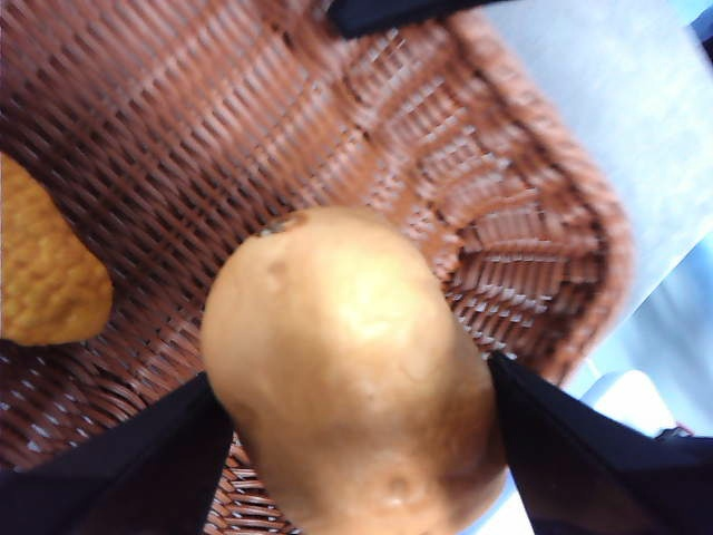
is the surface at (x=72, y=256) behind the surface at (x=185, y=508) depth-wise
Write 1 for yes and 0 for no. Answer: 1
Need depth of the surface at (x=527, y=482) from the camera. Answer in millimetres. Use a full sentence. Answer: From the viewpoint of this photo, the surface at (x=527, y=482) is 129 millimeters away.
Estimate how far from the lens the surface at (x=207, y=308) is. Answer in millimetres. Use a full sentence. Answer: The depth of the surface at (x=207, y=308) is 129 millimeters.
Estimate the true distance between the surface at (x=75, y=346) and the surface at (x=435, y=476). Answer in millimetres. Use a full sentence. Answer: As the crow flies, the surface at (x=75, y=346) to the surface at (x=435, y=476) is 163 millimeters.
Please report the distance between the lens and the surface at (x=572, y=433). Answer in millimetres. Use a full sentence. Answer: The depth at the surface at (x=572, y=433) is 110 millimeters.
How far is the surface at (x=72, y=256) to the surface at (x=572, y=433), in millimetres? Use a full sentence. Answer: Measured point to point, the surface at (x=72, y=256) and the surface at (x=572, y=433) are 180 millimeters apart.
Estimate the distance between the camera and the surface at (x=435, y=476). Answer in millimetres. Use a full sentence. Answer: From where the picture was taken, the surface at (x=435, y=476) is about 120 millimeters away.
